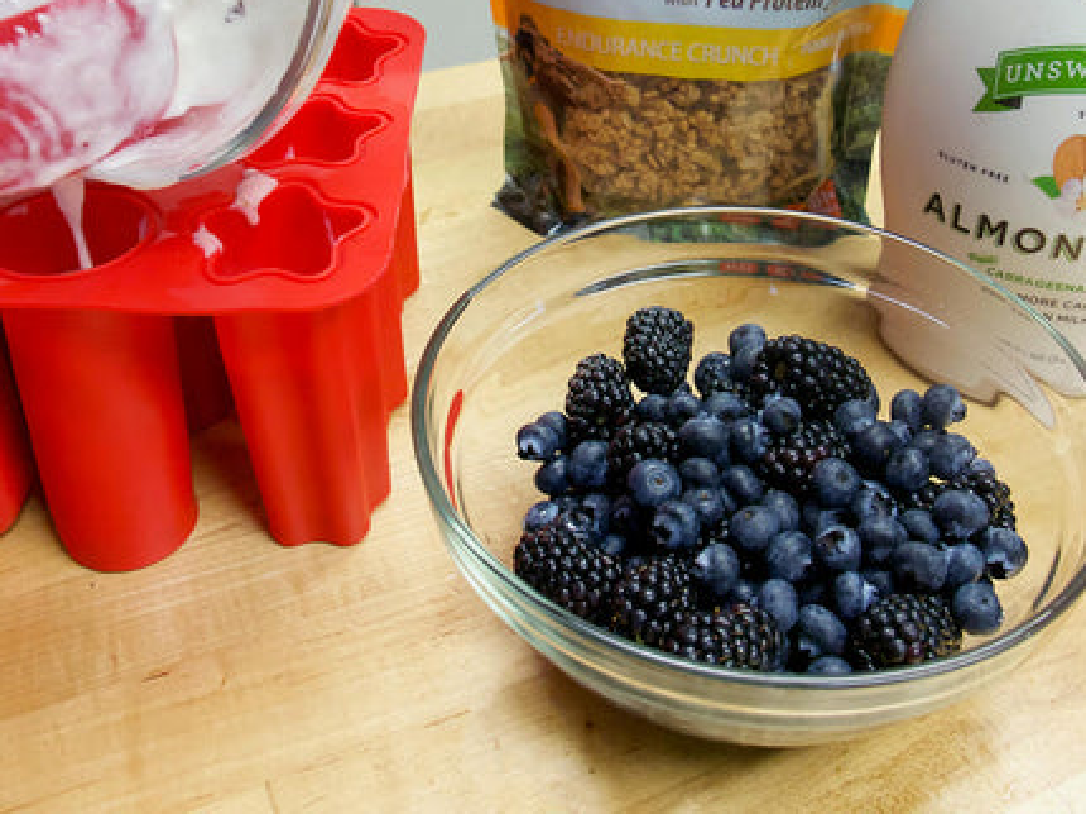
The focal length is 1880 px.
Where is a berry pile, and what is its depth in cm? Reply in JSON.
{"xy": [766, 504], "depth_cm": 45.2}
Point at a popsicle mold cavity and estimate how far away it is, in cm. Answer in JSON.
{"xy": [281, 236], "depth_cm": 49.1}
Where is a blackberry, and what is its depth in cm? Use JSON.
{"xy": [728, 638], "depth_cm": 40.9}
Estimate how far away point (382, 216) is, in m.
0.47
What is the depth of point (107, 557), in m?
0.47
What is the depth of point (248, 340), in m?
0.46
